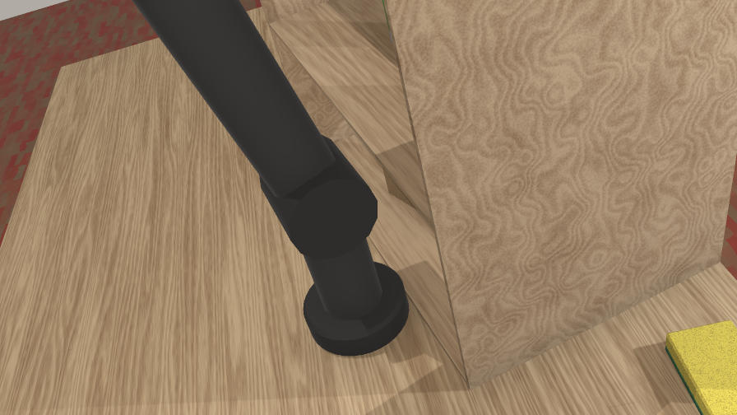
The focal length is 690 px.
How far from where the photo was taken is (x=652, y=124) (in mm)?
573

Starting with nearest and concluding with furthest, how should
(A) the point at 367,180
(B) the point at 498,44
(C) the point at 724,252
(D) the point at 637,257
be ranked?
(B) the point at 498,44, (D) the point at 637,257, (A) the point at 367,180, (C) the point at 724,252

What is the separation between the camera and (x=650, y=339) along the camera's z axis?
2.227 feet

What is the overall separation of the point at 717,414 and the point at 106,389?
62.9cm

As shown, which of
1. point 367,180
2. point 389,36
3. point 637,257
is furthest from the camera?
point 367,180

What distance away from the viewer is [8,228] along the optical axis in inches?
42.63

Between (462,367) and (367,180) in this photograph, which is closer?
(462,367)

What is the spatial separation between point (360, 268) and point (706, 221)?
1.138ft

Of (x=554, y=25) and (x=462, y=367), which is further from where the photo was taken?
(x=462, y=367)

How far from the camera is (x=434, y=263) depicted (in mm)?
814

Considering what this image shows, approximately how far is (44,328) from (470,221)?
61.8 centimetres

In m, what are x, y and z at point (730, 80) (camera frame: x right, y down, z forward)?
(0.306, -0.107, 0.580)

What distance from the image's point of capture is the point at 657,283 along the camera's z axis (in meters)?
0.71

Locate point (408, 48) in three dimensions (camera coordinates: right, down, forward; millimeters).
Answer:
(26, -102, 443)

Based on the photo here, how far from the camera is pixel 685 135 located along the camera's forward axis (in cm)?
59.6

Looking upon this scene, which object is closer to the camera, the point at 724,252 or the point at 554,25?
the point at 554,25

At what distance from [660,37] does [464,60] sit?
0.17 metres

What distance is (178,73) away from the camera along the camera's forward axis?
1370 millimetres

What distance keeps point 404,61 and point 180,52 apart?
0.595ft

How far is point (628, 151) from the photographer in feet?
1.90

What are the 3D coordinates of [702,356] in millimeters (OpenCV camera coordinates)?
(304, 135, 626)

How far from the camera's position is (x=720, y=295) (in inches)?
27.54

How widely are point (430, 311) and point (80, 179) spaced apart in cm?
69.0
